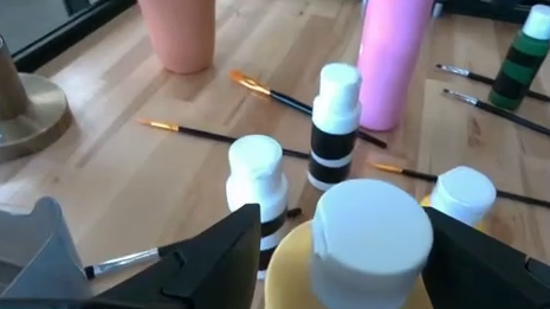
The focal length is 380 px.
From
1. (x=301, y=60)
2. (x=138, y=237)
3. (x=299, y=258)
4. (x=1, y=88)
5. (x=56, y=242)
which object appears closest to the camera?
(x=299, y=258)

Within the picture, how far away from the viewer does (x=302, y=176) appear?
31.7 centimetres

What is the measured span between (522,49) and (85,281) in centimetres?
40.2

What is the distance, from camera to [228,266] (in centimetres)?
7.7

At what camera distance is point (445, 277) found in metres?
0.082

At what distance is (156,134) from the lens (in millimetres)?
357

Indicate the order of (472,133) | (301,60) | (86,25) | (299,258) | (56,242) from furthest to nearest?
(86,25) > (301,60) > (472,133) > (56,242) > (299,258)

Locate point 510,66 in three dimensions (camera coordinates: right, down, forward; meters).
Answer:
(0.234, -0.087, 0.364)

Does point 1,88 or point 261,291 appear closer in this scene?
point 261,291

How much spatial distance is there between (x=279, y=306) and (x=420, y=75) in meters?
0.398

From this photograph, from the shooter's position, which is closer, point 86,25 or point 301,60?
point 301,60

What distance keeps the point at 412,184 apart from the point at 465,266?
24.8 centimetres

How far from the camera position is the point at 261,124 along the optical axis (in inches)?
14.44

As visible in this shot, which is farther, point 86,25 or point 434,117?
point 86,25

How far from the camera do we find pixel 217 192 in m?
0.306

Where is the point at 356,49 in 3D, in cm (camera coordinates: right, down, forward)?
(10.2, -13.1, 47.4)

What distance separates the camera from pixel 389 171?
32.0 centimetres

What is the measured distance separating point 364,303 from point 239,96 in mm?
333

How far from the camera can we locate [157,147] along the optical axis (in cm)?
34.4

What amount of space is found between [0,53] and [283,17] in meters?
0.341

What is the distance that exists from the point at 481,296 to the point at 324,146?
205 mm

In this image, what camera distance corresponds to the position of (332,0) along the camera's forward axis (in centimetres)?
58.5

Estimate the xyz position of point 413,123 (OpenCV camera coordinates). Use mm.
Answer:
(136, -30, 368)
